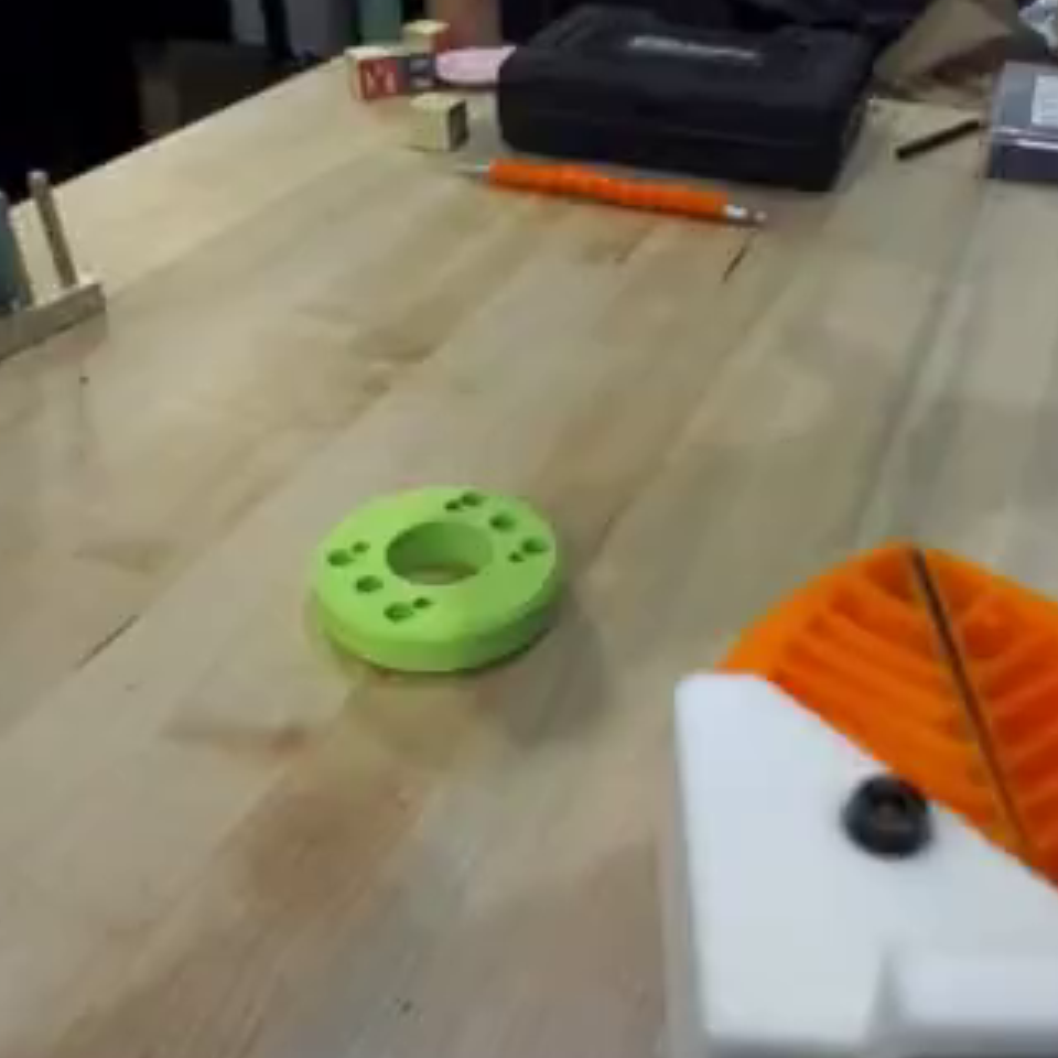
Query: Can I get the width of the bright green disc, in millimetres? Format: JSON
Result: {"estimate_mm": 85}
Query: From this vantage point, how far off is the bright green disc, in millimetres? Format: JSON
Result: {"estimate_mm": 451}
